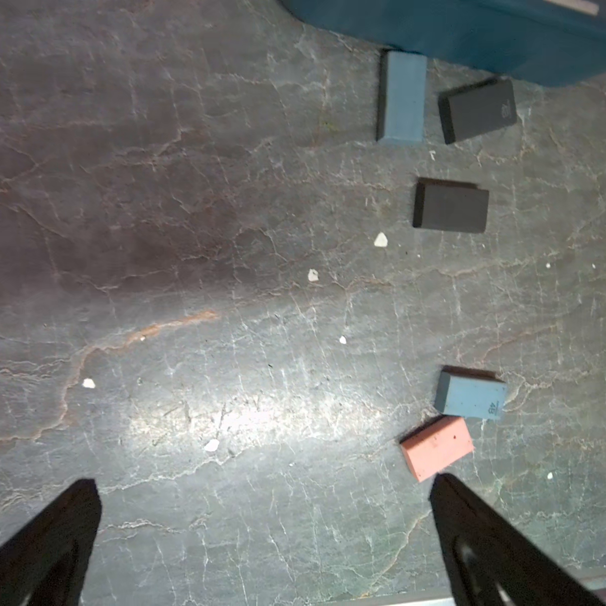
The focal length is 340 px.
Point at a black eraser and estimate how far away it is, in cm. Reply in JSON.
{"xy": [451, 203], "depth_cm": 20.8}
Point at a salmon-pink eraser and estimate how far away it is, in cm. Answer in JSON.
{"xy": [441, 443], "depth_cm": 22.5}
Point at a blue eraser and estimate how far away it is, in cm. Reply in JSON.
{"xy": [468, 394], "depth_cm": 22.4}
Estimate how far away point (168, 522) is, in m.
0.210
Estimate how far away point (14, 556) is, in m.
0.067
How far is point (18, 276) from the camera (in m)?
0.182
